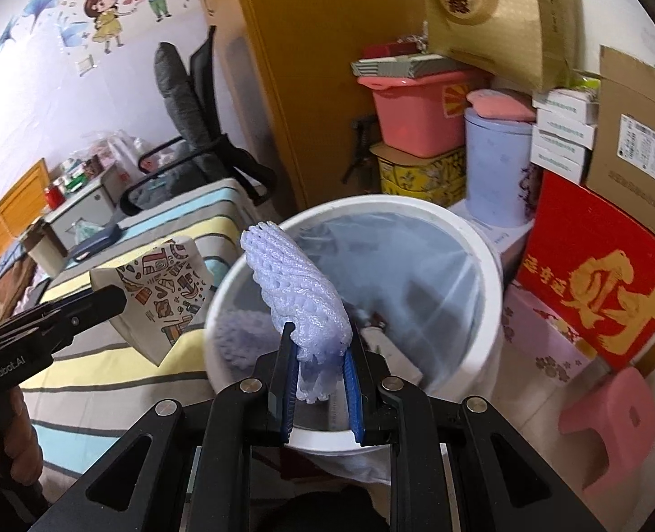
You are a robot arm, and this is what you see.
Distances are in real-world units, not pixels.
[request] Distance from pixel [517, 256] to pixel [507, 229]?
[reply] 8 centimeters or so.
[request] Report the depth value at pixel [403, 281].
[reply] It's about 29 centimeters away.
[request] what's the gap in depth from pixel [286, 256] to pixel [517, 256]
[reply] Depth difference is 41 centimeters.
[request] Depth order question: does pixel [428, 182] come after pixel [165, 126] going away from the camera?
[reply] No.
